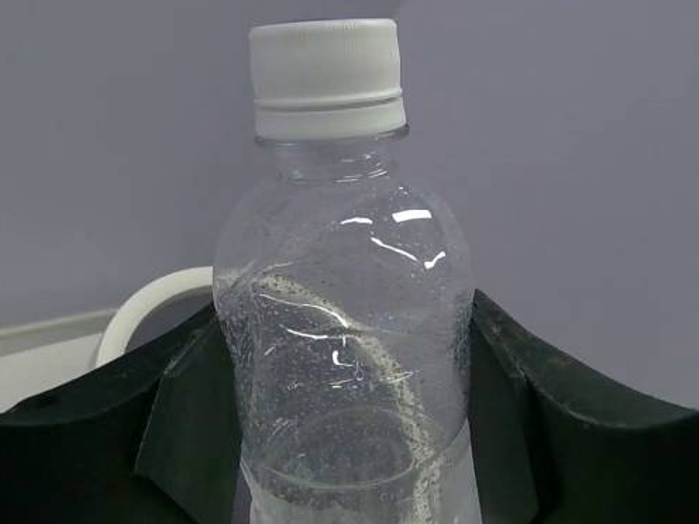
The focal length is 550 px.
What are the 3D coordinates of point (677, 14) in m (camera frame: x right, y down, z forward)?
(0.296, -0.223, 0.469)

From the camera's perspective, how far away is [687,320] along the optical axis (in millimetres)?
494

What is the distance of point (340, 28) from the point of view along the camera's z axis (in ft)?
0.338

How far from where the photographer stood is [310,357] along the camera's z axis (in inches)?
4.36

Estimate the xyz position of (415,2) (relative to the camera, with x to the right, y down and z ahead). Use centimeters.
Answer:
(7.7, -30.6, 63.1)

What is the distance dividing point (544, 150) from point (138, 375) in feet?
1.771

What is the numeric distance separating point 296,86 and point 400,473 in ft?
0.270

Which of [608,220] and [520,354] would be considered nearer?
[520,354]

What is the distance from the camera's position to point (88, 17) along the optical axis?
427 millimetres

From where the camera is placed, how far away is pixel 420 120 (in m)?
0.642

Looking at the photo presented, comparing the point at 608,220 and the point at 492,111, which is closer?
the point at 608,220

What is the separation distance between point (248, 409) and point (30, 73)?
1.395ft

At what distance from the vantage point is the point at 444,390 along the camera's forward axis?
0.118 meters

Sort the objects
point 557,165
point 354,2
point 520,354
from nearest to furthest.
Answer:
1. point 520,354
2. point 557,165
3. point 354,2

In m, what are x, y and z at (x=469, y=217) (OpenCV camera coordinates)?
(0.137, -0.050, 0.616)

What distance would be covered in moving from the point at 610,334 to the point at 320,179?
0.508 m

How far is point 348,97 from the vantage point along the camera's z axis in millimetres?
106

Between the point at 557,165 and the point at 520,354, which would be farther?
the point at 557,165

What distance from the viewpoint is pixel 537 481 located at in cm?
7.3

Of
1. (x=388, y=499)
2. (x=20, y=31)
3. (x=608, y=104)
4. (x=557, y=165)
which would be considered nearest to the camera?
(x=388, y=499)

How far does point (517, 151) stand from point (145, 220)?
42.6 centimetres

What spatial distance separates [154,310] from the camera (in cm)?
38.8

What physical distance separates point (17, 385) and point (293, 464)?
57.5 cm
